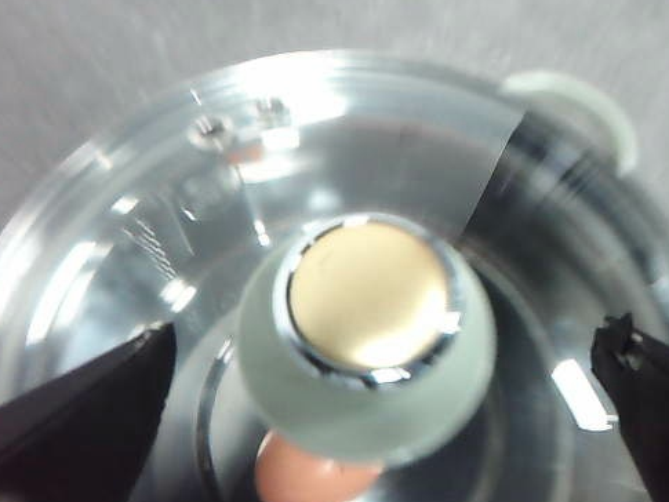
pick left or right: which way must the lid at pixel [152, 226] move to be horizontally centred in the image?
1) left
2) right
2) right
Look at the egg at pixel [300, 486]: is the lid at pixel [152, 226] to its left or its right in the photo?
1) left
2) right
1) left
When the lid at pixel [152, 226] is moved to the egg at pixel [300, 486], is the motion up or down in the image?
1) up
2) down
2) down
